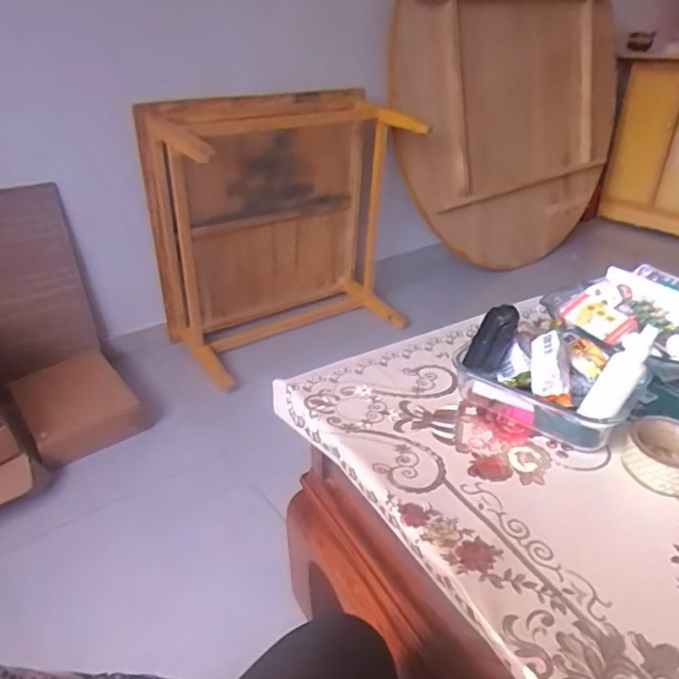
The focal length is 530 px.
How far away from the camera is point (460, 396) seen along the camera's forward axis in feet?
2.388

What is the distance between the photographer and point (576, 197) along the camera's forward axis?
252.8 centimetres

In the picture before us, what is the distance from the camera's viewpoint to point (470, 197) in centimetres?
208.0

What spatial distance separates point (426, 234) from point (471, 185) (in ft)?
0.980

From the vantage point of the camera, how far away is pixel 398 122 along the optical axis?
165.9 centimetres

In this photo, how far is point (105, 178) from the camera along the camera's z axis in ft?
4.839

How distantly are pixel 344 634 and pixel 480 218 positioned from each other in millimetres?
1934

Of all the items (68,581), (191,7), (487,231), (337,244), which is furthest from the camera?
(487,231)

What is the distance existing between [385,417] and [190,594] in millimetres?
832

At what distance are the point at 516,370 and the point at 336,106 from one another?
1267 mm

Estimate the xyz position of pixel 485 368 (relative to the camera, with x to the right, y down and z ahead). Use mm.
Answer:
(190, 37, 689)

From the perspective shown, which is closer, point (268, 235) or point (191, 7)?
point (191, 7)

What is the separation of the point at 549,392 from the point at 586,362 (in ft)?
0.213

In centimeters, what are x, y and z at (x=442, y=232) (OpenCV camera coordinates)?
(40.7, -42.3, 209.2)

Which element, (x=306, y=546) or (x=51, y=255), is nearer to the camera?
(x=306, y=546)

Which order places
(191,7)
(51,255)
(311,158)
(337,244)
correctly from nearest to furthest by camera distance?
(191,7), (51,255), (311,158), (337,244)

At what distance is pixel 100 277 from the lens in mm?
1691

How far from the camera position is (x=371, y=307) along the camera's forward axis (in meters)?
2.054

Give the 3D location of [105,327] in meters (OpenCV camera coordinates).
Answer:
(-0.755, -0.038, 1.742)

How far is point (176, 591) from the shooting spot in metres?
1.242

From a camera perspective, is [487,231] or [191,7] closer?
[191,7]

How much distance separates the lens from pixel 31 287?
1529mm

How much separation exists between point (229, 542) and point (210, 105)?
1.161m
